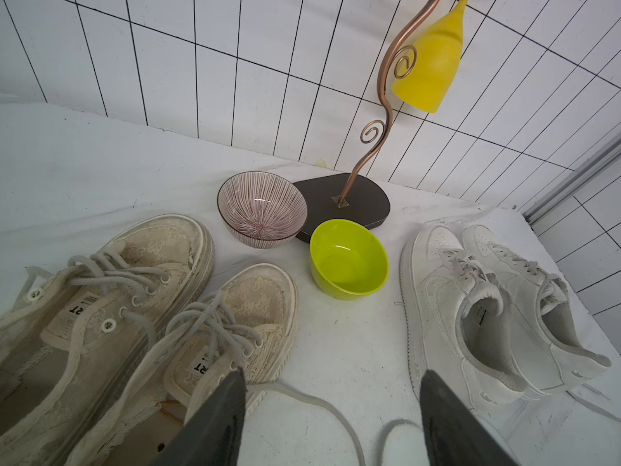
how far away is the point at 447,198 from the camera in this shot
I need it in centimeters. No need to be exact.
Around 60 centimeters.
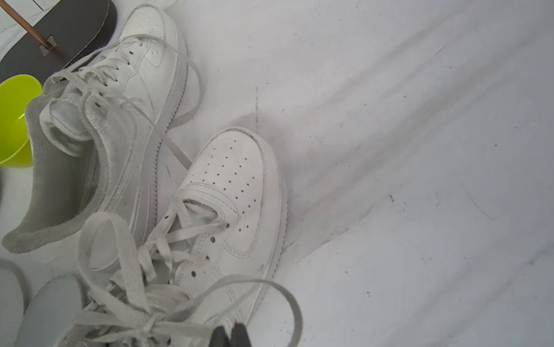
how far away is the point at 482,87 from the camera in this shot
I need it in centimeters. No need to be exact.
Around 27 centimeters.
